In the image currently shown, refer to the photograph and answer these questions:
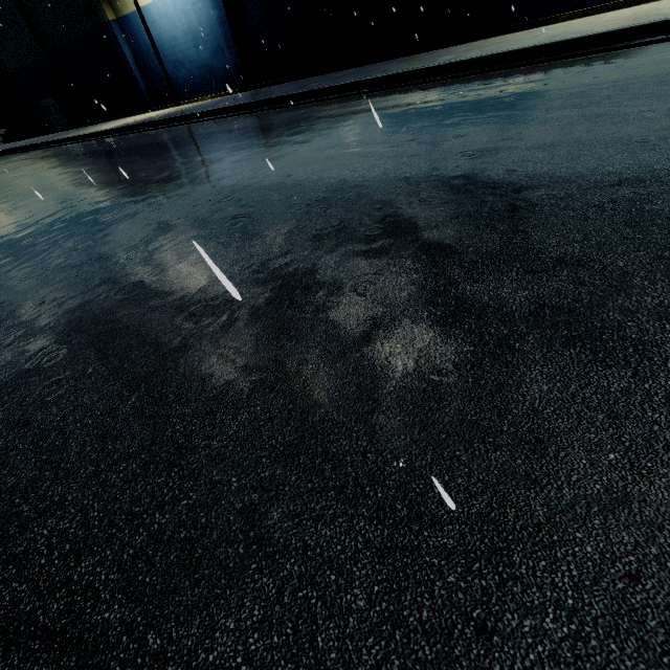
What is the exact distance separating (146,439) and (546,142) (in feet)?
14.0

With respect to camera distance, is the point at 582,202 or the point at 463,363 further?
the point at 582,202

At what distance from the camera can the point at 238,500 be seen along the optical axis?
1.22 m

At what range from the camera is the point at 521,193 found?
104 inches

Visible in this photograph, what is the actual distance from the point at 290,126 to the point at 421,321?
751 centimetres

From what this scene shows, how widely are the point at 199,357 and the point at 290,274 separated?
88 centimetres

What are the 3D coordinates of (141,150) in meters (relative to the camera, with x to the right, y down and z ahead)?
(-5.58, -5.33, 9.67)

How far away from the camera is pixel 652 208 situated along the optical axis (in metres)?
2.10

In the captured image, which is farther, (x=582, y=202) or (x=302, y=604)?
(x=582, y=202)

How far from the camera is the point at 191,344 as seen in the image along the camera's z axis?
6.56ft

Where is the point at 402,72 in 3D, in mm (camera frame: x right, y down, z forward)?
(1740, -6758, 8633)

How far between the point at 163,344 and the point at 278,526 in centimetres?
140

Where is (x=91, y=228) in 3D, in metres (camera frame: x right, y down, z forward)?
(-3.19, -1.39, 4.39)

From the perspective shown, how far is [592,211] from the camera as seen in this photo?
7.26ft

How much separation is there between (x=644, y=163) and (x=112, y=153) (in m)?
13.1

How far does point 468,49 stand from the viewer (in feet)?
32.1

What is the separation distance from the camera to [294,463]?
4.21 feet

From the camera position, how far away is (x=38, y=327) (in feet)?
8.45

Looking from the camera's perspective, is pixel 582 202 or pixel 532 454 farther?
pixel 582 202

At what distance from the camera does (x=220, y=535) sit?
3.73 feet

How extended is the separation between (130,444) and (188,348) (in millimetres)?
627

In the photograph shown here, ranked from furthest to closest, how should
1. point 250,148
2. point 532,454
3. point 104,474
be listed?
point 250,148
point 104,474
point 532,454

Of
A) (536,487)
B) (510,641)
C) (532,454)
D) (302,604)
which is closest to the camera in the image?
(510,641)
